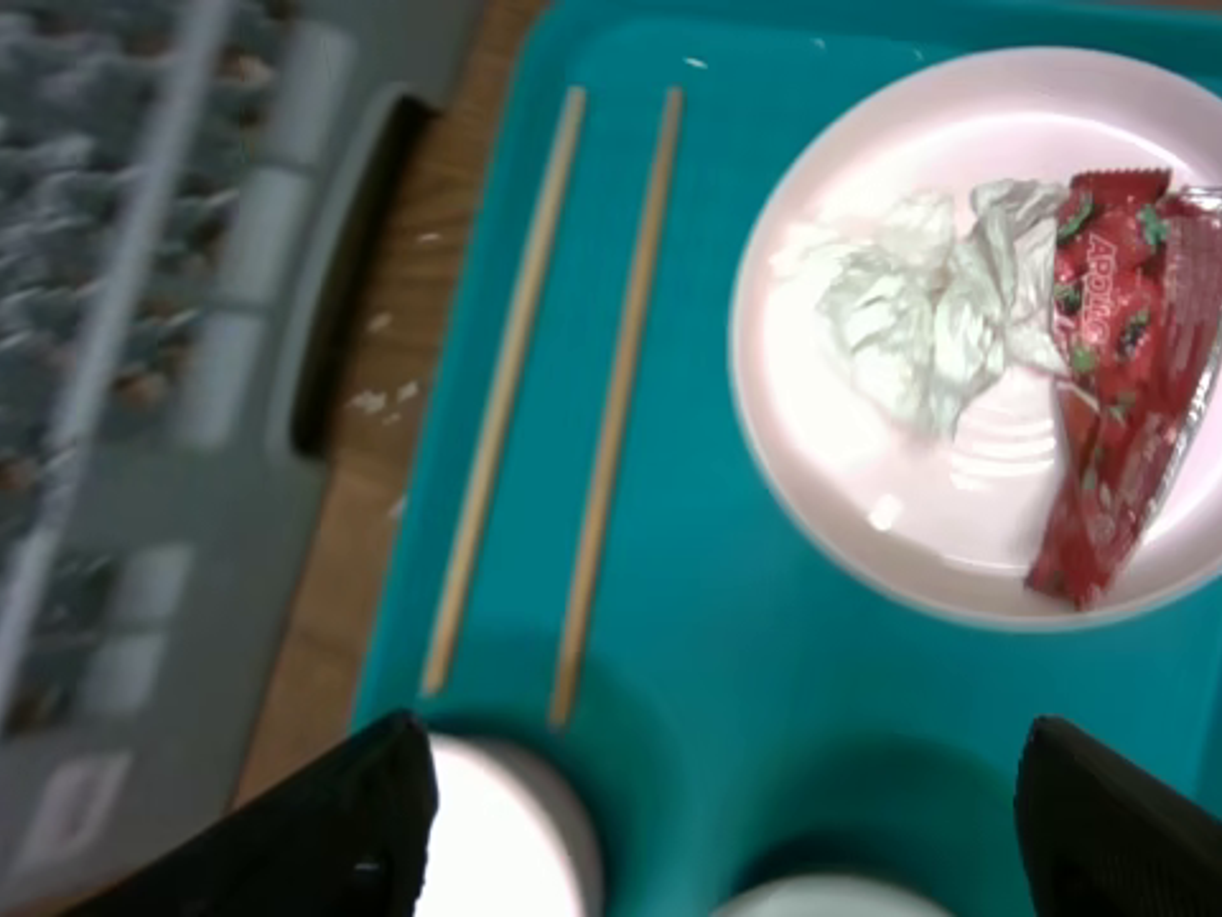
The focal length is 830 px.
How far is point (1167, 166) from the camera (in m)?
0.261
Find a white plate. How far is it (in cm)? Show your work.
Location: (922, 510)
Edge pixels: (1039, 49), (1039, 625)
Span in pixels = 625 − 49 = 576 px
True span ≈ 18.5 cm
Distance = focal length × true span ÷ span in pixels = 830 × 18.5 ÷ 576 = 26.7 cm
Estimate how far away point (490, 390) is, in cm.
32.0
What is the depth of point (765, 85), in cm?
30.9
